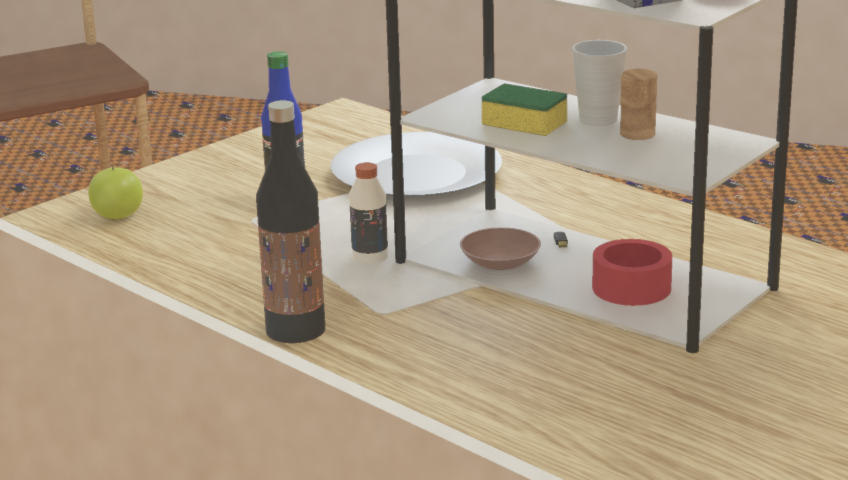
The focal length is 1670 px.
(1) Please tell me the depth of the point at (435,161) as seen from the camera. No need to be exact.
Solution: I'd estimate 2.6 metres.
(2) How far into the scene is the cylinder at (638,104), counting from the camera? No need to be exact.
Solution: Looks like 2.1 metres.
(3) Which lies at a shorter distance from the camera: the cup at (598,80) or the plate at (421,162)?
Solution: The cup, it seems.
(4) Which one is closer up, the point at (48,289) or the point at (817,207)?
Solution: the point at (48,289)
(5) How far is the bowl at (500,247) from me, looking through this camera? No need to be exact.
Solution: About 2.3 metres.
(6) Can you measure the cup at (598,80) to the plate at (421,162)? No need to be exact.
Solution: The distance is about 0.5 metres.
